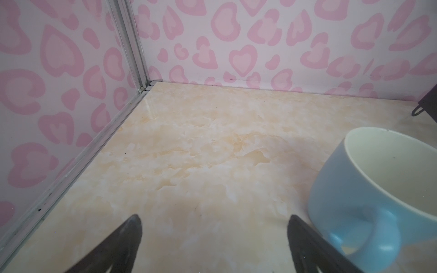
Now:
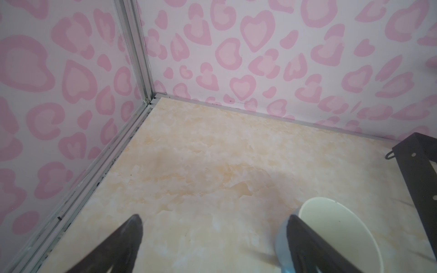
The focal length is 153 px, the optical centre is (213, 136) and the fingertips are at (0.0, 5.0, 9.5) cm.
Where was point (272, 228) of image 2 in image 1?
[300, 194]
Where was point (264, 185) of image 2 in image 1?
[281, 151]
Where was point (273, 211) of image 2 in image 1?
[297, 176]
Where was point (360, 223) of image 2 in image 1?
[426, 147]
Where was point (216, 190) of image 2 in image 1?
[226, 160]
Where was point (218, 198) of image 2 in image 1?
[230, 168]
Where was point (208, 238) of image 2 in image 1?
[224, 210]
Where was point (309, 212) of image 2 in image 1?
[353, 150]
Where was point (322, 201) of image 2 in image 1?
[368, 132]
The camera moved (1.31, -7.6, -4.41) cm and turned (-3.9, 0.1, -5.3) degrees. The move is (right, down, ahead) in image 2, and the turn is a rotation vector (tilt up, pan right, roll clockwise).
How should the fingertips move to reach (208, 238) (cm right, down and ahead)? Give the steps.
Same point in image 1: (224, 210)
Lens distortion: small, but non-square pixels can throw off triangulation
Depth: about 24.4 cm
Right of the camera: about -0.7 cm
Down from the camera: about 15.2 cm
From the fingertips = (right, down, depth) - fingertips = (-0.7, 15.2, 24.4) - (0.0, 5.0, 9.5) = (-0.7, 10.2, 14.9) cm
Between the fingers? no
